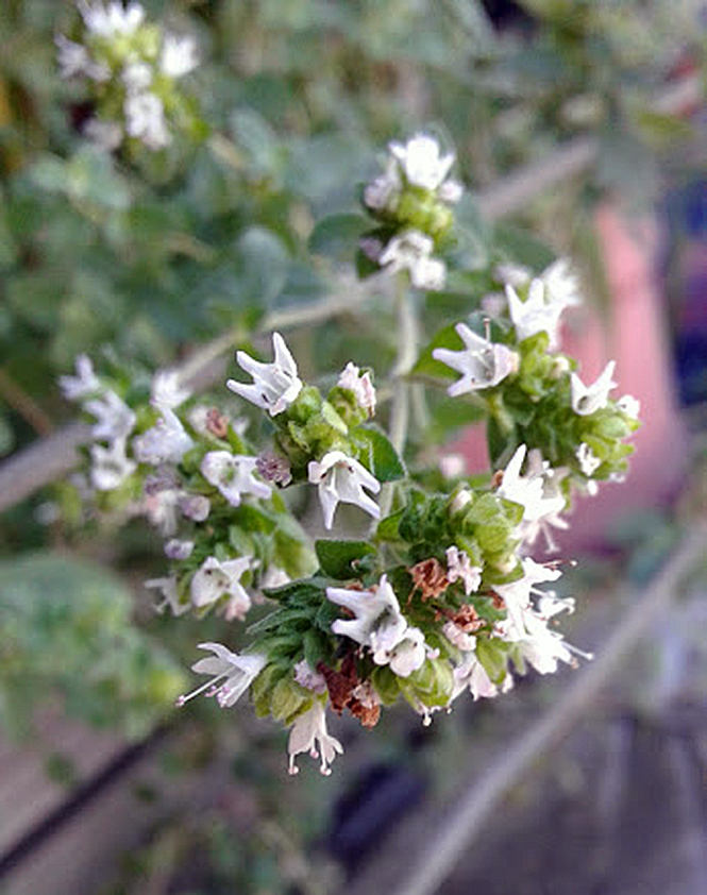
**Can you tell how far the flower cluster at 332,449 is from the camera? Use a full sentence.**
The image puts the flower cluster at 332,449 at a depth of 99 millimetres.

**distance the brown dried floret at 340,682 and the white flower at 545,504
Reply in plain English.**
Straight-line distance, the brown dried floret at 340,682 to the white flower at 545,504: 17 millimetres.

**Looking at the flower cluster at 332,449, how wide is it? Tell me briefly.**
Measured across, the flower cluster at 332,449 comes to 36 millimetres.

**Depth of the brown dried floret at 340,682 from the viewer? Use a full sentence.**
The depth of the brown dried floret at 340,682 is 96 millimetres.

